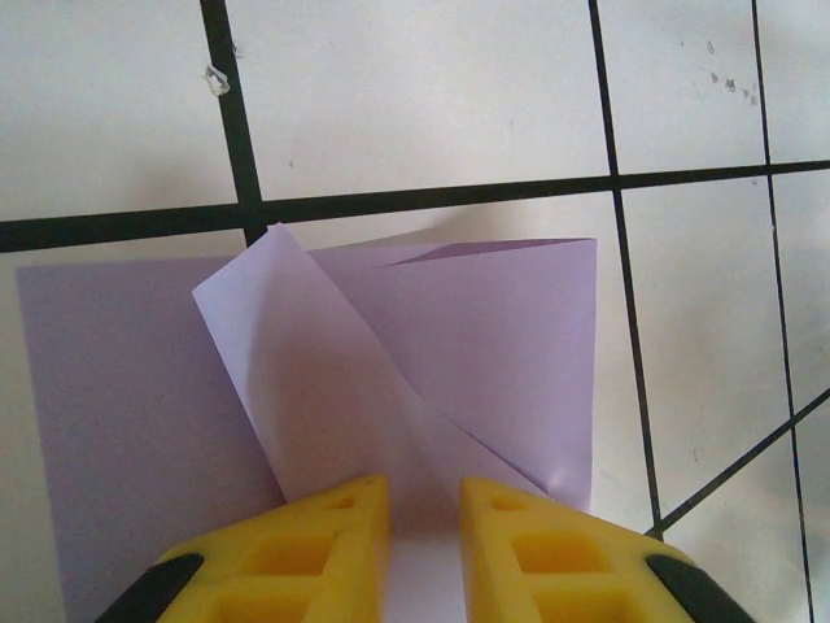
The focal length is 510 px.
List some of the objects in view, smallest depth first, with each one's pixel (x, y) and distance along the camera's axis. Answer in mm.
1. purple paper: [149, 445]; 74 mm
2. purple paper: [426, 369]; 98 mm

